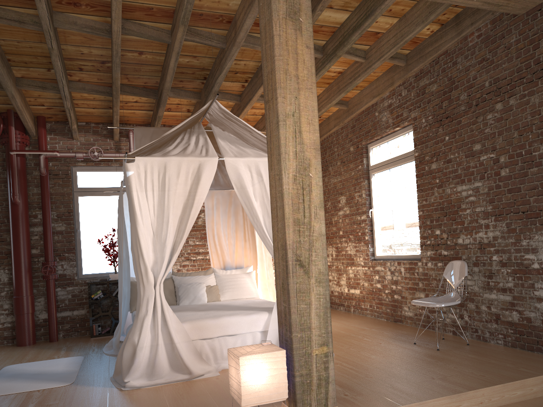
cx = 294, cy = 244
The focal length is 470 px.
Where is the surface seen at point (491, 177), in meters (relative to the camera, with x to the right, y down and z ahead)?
(2.03, -0.68, 4.84)

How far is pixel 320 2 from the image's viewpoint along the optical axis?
423 centimetres

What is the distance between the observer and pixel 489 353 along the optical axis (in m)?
4.54

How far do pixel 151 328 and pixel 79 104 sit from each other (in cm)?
401

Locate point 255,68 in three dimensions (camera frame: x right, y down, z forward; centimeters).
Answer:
(-51, -226, 600)

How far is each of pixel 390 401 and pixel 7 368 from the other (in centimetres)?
441

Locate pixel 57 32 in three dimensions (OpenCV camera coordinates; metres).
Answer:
(-2.40, -2.12, 4.70)

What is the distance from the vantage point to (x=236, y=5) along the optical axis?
457 centimetres

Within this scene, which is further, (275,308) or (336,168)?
(336,168)

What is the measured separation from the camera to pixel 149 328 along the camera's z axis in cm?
429

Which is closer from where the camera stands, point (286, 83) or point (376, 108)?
point (286, 83)

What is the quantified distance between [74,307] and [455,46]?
21.2 feet

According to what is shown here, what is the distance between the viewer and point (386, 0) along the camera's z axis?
169 inches

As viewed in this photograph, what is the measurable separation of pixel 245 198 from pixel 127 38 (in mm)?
2207

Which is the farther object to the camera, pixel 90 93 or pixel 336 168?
pixel 336 168

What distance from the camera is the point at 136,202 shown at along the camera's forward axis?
14.1 ft

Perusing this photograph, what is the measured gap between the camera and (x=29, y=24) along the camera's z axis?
442 cm

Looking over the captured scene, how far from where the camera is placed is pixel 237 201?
22.9 ft

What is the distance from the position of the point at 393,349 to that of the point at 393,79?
3587 mm

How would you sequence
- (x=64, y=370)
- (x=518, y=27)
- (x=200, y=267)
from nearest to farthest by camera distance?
(x=518, y=27) < (x=64, y=370) < (x=200, y=267)

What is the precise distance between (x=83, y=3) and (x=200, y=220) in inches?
163

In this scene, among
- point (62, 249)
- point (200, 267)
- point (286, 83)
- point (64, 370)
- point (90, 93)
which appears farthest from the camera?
point (200, 267)

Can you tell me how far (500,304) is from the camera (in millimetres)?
4812
